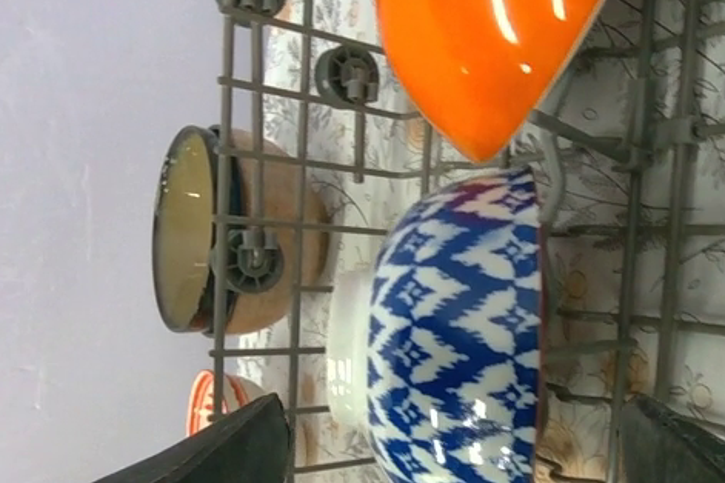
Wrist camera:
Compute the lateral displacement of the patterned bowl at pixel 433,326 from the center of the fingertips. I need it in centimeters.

0.5 centimeters left

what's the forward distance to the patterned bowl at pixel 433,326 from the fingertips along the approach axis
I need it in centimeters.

2.2 centimeters

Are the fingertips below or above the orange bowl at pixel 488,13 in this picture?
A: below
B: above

A

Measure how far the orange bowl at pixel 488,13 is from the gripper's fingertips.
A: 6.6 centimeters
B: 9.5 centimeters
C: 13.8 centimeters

B

